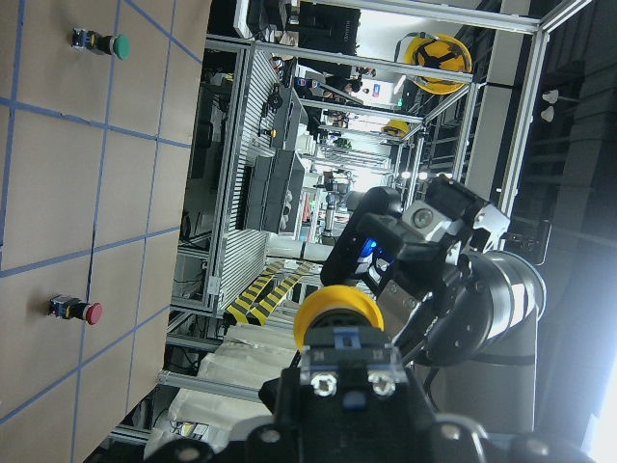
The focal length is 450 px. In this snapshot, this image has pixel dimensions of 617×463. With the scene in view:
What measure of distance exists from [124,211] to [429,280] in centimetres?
87.7

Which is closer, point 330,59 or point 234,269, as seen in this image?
point 330,59

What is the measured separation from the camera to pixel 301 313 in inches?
7.47

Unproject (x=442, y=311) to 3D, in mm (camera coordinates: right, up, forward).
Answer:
(69, -41, 233)

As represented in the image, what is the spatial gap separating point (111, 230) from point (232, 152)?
3.303 ft

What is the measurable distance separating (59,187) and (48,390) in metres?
0.370

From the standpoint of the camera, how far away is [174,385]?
140.3cm

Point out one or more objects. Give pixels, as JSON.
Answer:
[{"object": "button", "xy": [339, 323]}]

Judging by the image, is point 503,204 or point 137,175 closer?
point 137,175

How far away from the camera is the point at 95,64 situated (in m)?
0.775

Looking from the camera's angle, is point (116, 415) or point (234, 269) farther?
point (234, 269)

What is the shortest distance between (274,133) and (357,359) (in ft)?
7.954

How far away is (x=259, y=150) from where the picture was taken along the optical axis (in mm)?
2292

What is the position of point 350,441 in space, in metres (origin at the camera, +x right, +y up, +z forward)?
(0.010, -0.055, 0.119)

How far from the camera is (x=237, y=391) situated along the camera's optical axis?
4.759 ft

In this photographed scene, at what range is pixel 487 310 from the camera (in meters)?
0.267

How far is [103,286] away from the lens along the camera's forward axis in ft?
3.081

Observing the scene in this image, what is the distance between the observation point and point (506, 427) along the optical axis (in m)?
0.363
